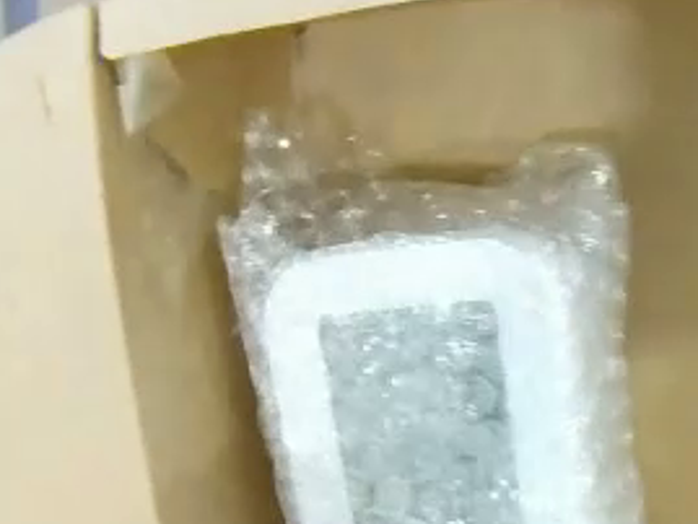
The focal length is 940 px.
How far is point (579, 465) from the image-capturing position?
19.0 centimetres

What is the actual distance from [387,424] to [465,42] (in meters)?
0.102

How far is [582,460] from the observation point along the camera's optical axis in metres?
0.190

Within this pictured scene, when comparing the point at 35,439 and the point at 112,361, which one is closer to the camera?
the point at 112,361

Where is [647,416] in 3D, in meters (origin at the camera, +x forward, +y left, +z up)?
(0.235, -0.078, -0.040)

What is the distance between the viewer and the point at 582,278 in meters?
0.189

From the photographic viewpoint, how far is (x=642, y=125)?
0.226 m

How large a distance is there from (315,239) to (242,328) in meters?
0.026

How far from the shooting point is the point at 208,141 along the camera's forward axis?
21.6 centimetres

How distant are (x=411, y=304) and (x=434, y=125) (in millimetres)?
68

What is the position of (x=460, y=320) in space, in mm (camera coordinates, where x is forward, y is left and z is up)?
(194, -23, -12)

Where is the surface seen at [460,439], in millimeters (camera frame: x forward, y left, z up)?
(196, -23, -38)

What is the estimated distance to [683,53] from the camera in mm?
220

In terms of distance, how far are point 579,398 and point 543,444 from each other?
1.3cm

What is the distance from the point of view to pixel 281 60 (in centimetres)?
24.7

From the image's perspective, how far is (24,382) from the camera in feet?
0.716

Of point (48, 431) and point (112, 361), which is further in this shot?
point (48, 431)

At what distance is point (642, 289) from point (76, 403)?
141mm

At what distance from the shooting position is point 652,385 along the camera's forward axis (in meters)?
0.234

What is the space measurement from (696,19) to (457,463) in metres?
0.123
